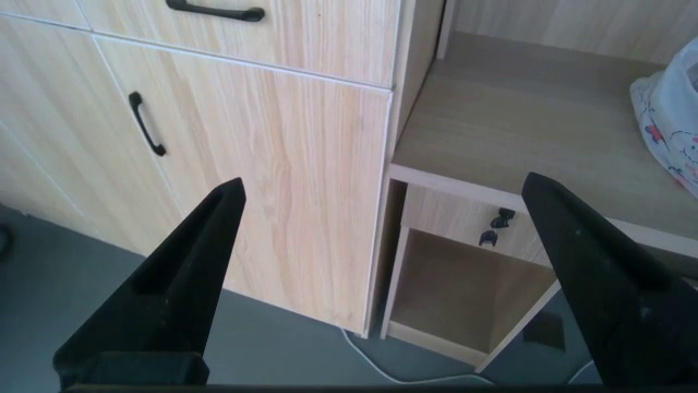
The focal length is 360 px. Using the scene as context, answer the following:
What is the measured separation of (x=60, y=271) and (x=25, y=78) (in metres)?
0.840

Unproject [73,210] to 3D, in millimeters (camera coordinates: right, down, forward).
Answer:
(-849, 10, 1120)

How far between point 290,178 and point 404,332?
1.850 ft

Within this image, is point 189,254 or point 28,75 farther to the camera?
point 28,75

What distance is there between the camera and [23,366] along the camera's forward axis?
1052 millimetres

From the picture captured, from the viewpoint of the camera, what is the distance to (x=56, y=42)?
1.856 ft

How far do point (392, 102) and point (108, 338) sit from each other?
0.403 metres

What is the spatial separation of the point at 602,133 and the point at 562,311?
72.2 cm

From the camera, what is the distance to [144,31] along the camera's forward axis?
0.481 metres

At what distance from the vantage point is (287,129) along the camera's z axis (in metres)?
0.514

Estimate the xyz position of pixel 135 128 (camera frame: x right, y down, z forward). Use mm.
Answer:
(-382, -142, 652)

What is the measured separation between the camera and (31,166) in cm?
97.8

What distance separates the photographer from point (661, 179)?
472mm

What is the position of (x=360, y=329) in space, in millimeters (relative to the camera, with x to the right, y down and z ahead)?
(37, 315, 927)

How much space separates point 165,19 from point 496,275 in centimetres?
92.9

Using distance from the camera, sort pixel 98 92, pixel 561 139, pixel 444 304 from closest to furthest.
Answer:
pixel 561 139 → pixel 98 92 → pixel 444 304

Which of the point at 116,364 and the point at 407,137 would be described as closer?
the point at 116,364

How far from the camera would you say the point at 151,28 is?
0.475 metres

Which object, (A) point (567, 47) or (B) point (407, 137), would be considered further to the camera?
(A) point (567, 47)

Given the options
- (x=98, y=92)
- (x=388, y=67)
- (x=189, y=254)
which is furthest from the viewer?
(x=98, y=92)

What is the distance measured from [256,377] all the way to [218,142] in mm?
674

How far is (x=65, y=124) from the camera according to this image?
74.6 centimetres

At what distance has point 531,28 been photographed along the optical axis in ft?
2.268
